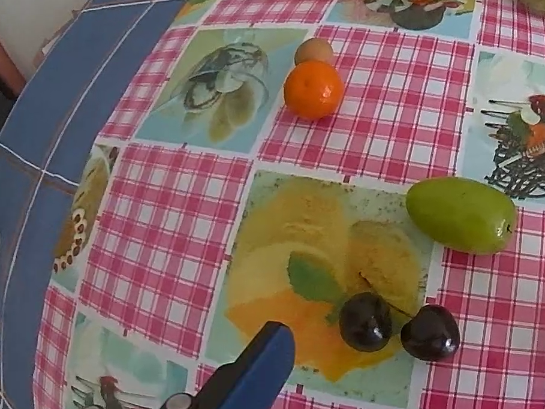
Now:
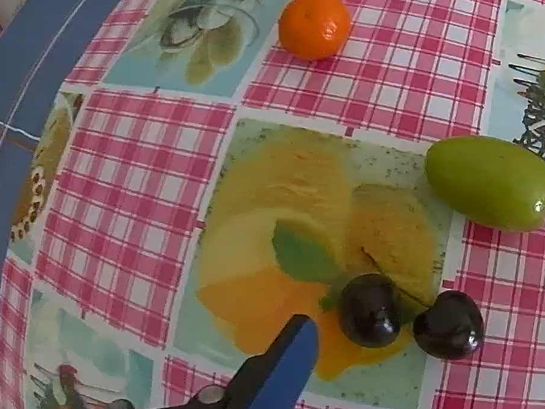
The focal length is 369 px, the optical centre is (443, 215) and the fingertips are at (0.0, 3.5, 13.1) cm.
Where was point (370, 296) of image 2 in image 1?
[363, 310]
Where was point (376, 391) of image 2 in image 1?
[373, 390]
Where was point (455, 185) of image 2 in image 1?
[430, 219]
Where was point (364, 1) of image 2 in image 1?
[355, 63]
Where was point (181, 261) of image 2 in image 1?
[212, 287]
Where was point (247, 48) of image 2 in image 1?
[259, 109]
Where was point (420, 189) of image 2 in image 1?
[405, 223]
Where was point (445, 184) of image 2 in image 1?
[423, 218]
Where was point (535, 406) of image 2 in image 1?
[511, 403]
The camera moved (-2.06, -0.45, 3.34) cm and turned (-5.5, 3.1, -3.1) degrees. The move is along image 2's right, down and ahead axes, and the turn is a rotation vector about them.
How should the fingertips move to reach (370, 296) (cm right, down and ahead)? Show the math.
In image 1: (363, 310)
Lens distortion: too large to triangulate
Estimated depth ≈ 12.6 cm
Right of the camera = (x − centre x) × depth / focal length = (370 − 443) × 12.6 / 369 = -2.5 cm
Down from the camera = (y − centre y) × depth / focal length = (296 − 215) × 12.6 / 369 = 2.8 cm
From the fingertips = (right, down, depth) − fingertips = (-2.5, 2.8, 12.6) − (0.0, 3.5, 13.1) = (-2.5, -0.7, -0.5) cm
Between the fingers? maybe
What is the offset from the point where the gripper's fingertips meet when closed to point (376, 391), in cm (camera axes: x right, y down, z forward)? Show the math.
In image 1: (373, 390)
Lens distortion: significant, but it mostly cancels in the depth
With the camera's turn undone = (373, 390) rotated by (5.5, -3.1, 3.1) degrees = (347, 346)
Parallax in y = 346 − 391 = -45 px
Pixels from centre = 346 − 215 = 131 px
Depth = (focal length × move down − pixels from centre × move ahead) / parallax = (369 × (-0.45) − 131 × 3.34) / (-45) = (-166.05 − 437.54) / (-45) = -603.59 / (-45) = 13.4 cm
Right of the camera ≈ -2.7 cm
Down from the camera ≈ 7.0 cm
From the fingertips = (right, down, depth) − fingertips = (-2.7, 7.0, 13.4) − (0.0, 3.5, 13.1) = (-2.7, 3.5, 0.3) cm
Between the fingers? no
